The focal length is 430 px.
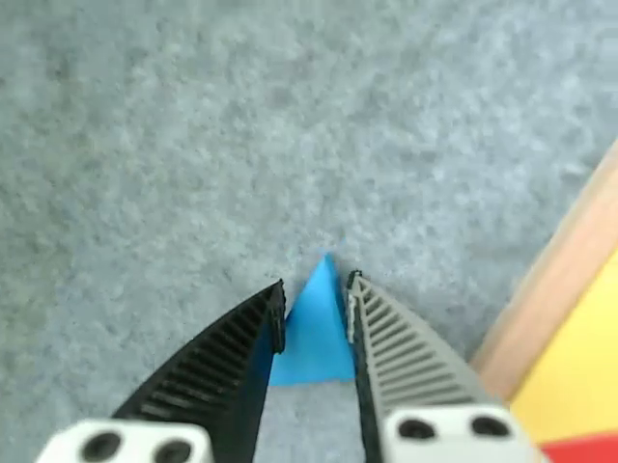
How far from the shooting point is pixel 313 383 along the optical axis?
125 millimetres

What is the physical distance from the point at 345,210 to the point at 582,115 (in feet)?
0.179

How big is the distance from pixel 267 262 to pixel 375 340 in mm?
36

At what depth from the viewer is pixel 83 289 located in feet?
0.424

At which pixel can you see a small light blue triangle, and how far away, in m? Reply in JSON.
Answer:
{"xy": [315, 333], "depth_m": 0.115}

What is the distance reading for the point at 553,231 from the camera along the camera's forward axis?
0.101 m

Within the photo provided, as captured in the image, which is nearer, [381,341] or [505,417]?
[505,417]

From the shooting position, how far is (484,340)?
0.363 feet

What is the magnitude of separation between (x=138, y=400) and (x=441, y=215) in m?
0.076

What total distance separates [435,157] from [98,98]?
8.4 cm

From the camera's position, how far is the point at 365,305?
106 mm

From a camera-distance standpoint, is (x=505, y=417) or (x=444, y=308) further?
(x=444, y=308)

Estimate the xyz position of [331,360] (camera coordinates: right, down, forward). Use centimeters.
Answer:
(0.6, 3.4, 11.6)

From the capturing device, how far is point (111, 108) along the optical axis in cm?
11.1

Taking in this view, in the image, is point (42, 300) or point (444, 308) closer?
point (444, 308)

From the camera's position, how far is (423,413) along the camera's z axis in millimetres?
74

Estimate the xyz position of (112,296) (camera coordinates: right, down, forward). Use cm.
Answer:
(-5.7, 1.9, 12.8)

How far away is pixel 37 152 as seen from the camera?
11.8 cm
